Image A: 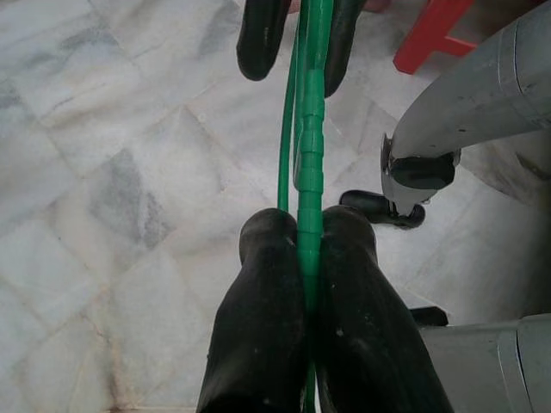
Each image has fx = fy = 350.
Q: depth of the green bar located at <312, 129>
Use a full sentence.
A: From the lens, the green bar located at <312, 129> is about 87 mm away.
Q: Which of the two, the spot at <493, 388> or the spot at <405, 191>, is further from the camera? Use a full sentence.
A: Looking at the spot at <493, 388> and the spot at <405, 191>, the one further back is the spot at <405, 191>.
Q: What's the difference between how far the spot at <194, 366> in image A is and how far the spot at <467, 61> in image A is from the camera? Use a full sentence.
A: Along the optical axis, the spot at <194, 366> in image A lies beyond the spot at <467, 61> in image A by 395 mm.
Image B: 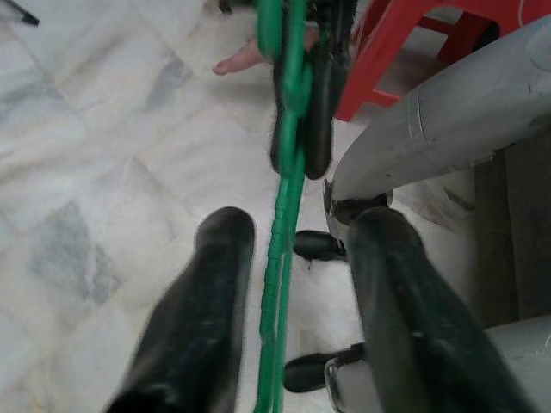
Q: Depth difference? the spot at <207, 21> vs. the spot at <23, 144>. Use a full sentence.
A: The depth of the spot at <207, 21> exceeds that of the spot at <23, 144> by 183 mm.
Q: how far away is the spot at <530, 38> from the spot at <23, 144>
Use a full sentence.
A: From the spot at <23, 144> to the spot at <530, 38> it is 1011 mm.
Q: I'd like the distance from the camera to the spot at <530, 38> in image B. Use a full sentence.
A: Looking through the camera, the spot at <530, 38> in image B is about 245 mm away.
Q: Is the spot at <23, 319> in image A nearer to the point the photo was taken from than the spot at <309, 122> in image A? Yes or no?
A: No.
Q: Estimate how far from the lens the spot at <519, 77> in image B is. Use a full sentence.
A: From the lens, the spot at <519, 77> in image B is about 249 mm away.
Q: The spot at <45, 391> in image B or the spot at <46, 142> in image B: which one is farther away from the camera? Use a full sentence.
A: Ranking the spot at <45, 391> in image B and the spot at <46, 142> in image B by depth, the farther comes out as the spot at <46, 142> in image B.
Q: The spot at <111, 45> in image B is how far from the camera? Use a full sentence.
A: The spot at <111, 45> in image B appears at a camera distance of 958 mm.
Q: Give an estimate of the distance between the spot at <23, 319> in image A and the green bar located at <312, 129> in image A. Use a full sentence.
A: The distance of the spot at <23, 319> in image A from the green bar located at <312, 129> in image A is about 899 mm.
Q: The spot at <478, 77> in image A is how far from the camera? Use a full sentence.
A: The camera depth at the spot at <478, 77> in image A is 308 mm.
